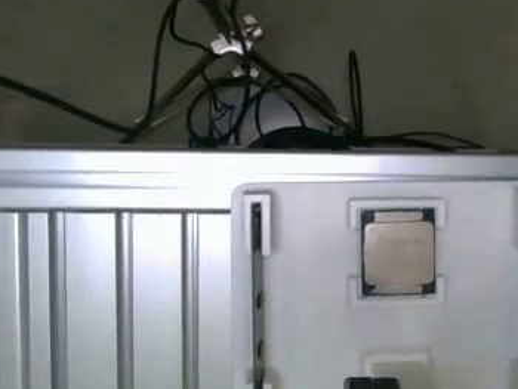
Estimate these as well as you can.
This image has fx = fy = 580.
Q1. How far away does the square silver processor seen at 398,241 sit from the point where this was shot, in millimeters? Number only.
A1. 346

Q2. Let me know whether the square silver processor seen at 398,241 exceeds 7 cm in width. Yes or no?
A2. No.

